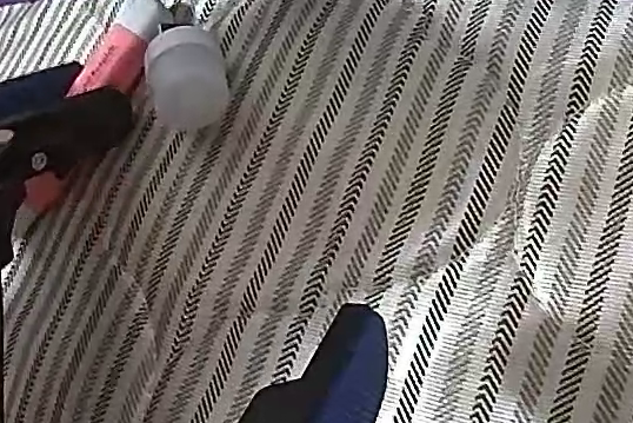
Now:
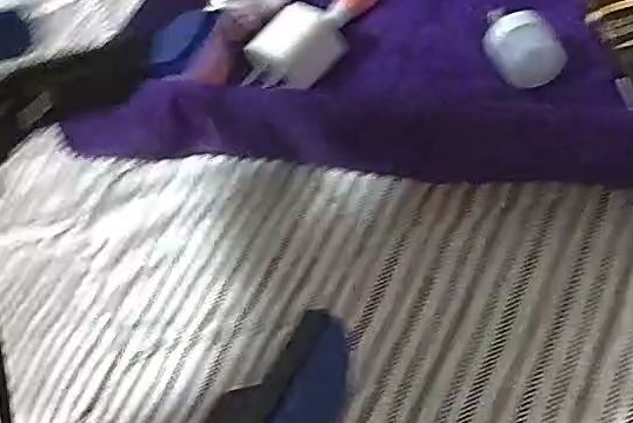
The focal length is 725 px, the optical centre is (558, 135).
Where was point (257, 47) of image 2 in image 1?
out of view
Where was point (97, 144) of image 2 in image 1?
out of view
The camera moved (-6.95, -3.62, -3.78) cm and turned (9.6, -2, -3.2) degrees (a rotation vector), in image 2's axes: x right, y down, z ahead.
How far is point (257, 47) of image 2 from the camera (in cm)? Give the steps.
In image 1: out of view, so can't triangulate
Estimated depth ≈ 29.0 cm
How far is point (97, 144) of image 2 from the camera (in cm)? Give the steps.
In image 1: out of view, so can't triangulate
Estimated depth ≈ 30.1 cm
